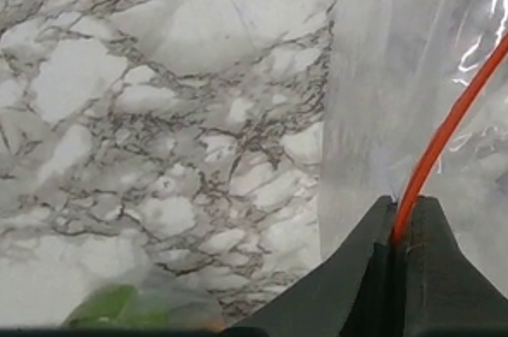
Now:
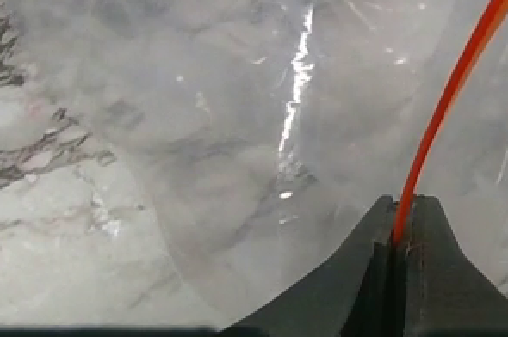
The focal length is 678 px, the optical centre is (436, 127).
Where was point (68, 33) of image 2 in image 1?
[360, 83]
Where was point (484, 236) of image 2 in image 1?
out of view
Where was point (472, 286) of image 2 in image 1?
on the gripper
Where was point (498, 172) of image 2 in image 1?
out of view
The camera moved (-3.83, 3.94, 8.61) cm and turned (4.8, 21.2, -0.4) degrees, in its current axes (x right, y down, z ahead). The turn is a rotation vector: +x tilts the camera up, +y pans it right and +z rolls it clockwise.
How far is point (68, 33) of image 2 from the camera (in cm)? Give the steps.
Match in image 1: (360, 83)
Lens distortion: small
Without the rotation = (360, 83) rotated by (-4.8, -21.2, 0.4) degrees = (82, 137)
Parallax in y = 137 - 33 = 104 px
Pixels from centre = 137 - 127 = 10 px
Depth = (focal length · move down - pixels from centre · move ahead) / parallax = (678 · 3.94 - 10 · 8.61) / 104 = (2671.32 - 86.1) / 104 = 2585.22 / 104 = 24.9 cm
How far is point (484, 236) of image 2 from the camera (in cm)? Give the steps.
Match in image 1: out of view, so can't triangulate
Depth by eye ≈ 28.5 cm
